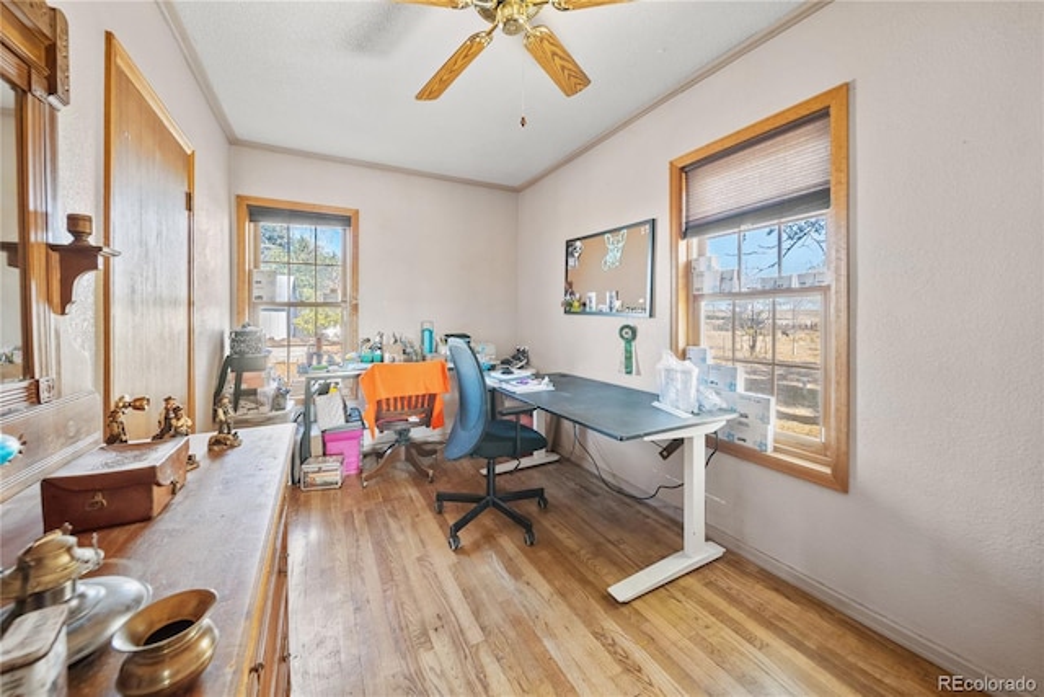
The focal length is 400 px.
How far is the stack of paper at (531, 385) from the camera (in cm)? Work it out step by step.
Edge pixels: (503, 388), (552, 382)
Physical size ~ 34.3 cm
Size in the image = sqrt((552 - 503)**2 + (388 - 382)**2) = 49 px
Distance from the camera = focal length * physical size / size in the image = 400 * 34.3 / 49 = 280.0 cm
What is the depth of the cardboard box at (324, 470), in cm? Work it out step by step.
Edge pixels: (300, 472), (344, 472)
Physical size ~ 31.6 cm
Size in the image = 344 - 300 = 44 px
Distance from the camera = focal length * physical size / size in the image = 400 * 31.6 / 44 = 287.3 cm
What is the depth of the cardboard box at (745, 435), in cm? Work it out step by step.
Edge pixels: (718, 431), (773, 443)
Physical size ~ 28.2 cm
Size in the image = sqrt((773 - 718)**2 + (443 - 431)**2) = 56 px
Distance from the camera = focal length * physical size / size in the image = 400 * 28.2 / 56 = 201.4 cm
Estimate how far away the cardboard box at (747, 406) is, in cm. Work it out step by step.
Edge pixels: (721, 396), (775, 406)
Physical size ~ 27.3 cm
Size in the image = sqrt((775 - 721)**2 + (406 - 396)**2) = 55 px
Distance from the camera = focal length * physical size / size in the image = 400 * 27.3 / 55 = 198.5 cm
